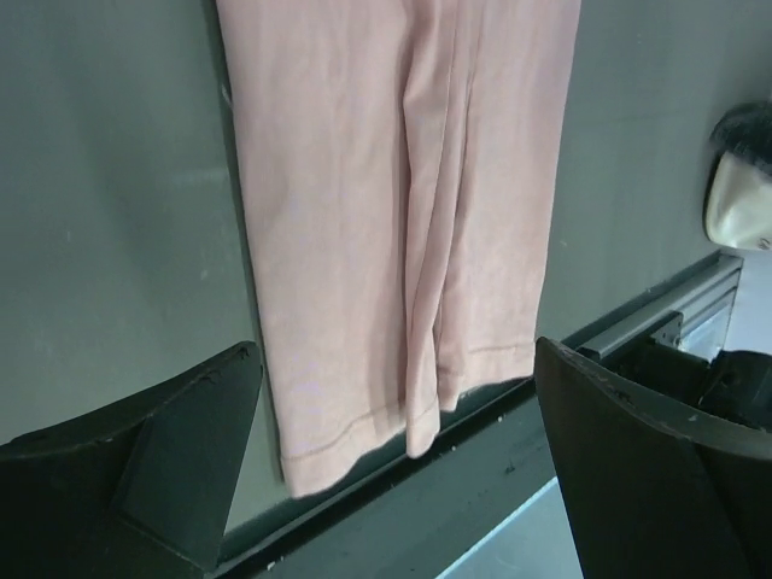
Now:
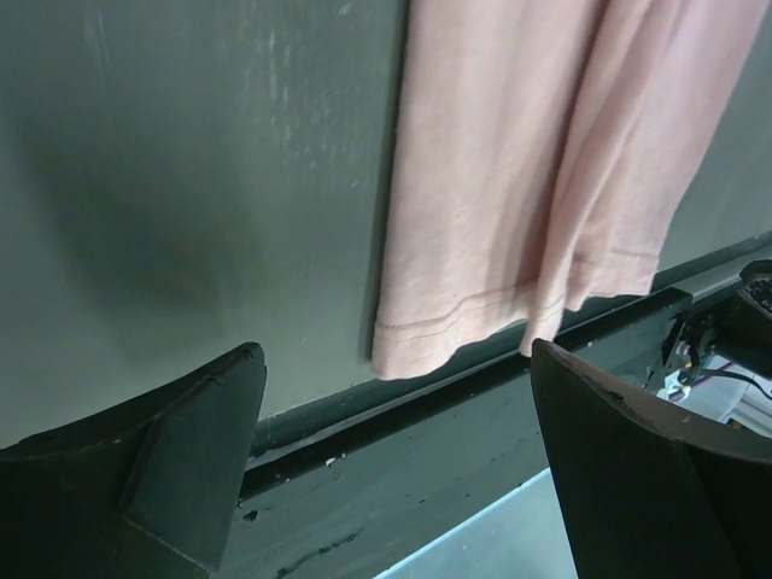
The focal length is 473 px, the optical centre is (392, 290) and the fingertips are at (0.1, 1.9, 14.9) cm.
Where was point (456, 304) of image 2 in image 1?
[344, 428]
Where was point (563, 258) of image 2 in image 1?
[419, 382]
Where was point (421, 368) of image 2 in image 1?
[323, 483]
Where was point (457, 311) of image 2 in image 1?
[347, 433]
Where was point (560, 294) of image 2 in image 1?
[427, 405]
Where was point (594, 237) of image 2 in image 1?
[452, 353]
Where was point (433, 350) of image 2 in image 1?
[330, 468]
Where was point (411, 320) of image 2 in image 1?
[306, 451]
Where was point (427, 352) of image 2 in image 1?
[325, 471]
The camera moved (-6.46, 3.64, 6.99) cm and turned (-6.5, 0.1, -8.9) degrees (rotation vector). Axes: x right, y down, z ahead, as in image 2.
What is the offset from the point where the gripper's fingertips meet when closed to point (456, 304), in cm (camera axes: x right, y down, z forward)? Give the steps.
Same point in image 1: (344, 428)
Lens distortion: small
Without the rotation = (344, 428) rotated by (6.5, -0.1, 8.9) degrees = (328, 363)
Shift in x = 328 - 456 = -128 px
Pixels from centre = 328 - 392 = -64 px
Depth = (focal length × move right - pixels from centre × move ahead) / shift = (473 × (-6.46) - (-64) × 6.99) / (-128) = (-3055.58 - (-447.36)) / (-128) = -2608.22 / (-128) = 20.4 cm
Right of the camera = (x - centre x) × depth / focal length = (456 - 392) × 20.4 / 473 = 2.8 cm
Down from the camera = (y - centre y) × depth / focal length = (304 - 290) × 20.4 / 473 = 0.6 cm
Offset = (right, down, depth) - fingertips = (2.8, 0.6, 20.4) - (0.1, 1.9, 14.9) = (2.7, -1.3, 5.5) cm
If I closed now, would that point be between the fingertips? no
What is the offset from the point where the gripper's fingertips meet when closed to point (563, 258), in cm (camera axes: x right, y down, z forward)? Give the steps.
Same point in image 1: (419, 382)
Lens distortion: small
Without the rotation = (419, 382) rotated by (6.5, -0.1, 8.9) degrees = (408, 330)
Shift in x = 408 - 563 = -155 px
Pixels from centre = 408 - 392 = 16 px
Depth = (focal length × move right - pixels from centre × move ahead) / shift = (473 × (-6.46) - 16 × 6.99) / (-155) = (-3055.58 - 111.84) / (-155) = -3167.42 / (-155) = 20.4 cm
Right of the camera = (x - centre x) × depth / focal length = (563 - 392) × 20.4 / 473 = 7.4 cm
Down from the camera = (y - centre y) × depth / focal length = (258 - 290) × 20.4 / 473 = -1.4 cm
Offset = (right, down, depth) - fingertips = (7.4, -1.4, 20.4) - (0.1, 1.9, 14.9) = (7.3, -3.3, 5.5) cm
If I closed now, would that point be between the fingertips? no
